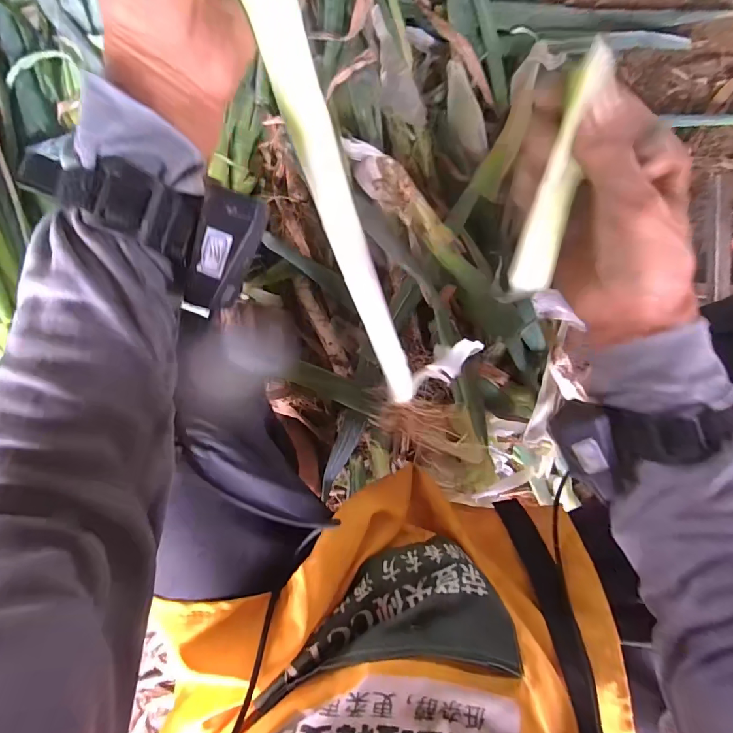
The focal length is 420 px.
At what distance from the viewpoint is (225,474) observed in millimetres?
314

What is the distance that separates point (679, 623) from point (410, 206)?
54.6 cm

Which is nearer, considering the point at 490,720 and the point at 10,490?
the point at 10,490

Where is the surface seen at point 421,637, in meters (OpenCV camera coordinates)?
(0.044, 0.214, 0.332)

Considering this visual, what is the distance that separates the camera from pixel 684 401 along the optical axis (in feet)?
0.82

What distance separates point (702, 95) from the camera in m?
0.78

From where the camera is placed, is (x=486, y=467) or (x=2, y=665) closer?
(x=2, y=665)

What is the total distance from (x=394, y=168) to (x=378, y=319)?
1.139 feet

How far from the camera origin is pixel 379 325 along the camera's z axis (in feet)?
1.29

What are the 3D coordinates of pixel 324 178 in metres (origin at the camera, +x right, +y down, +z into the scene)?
(-0.029, -0.129, 0.288)

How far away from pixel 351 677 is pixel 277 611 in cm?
7.5

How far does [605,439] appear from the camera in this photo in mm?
278

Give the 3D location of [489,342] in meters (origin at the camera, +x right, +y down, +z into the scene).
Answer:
(0.206, -0.040, 0.701)

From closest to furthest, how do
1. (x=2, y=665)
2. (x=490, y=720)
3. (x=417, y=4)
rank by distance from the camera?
(x=2, y=665) < (x=490, y=720) < (x=417, y=4)

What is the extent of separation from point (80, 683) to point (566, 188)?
0.33m

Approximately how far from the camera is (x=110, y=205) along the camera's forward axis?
0.21m

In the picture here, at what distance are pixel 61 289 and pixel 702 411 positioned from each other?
1.190 feet

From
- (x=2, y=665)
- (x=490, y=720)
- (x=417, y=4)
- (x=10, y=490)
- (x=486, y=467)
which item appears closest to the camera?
(x=2, y=665)

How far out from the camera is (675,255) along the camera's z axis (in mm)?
226

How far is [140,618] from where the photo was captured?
9.16 inches

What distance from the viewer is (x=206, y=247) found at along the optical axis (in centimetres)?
23.7

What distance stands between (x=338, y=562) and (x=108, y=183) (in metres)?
0.32

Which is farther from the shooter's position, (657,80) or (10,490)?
(657,80)
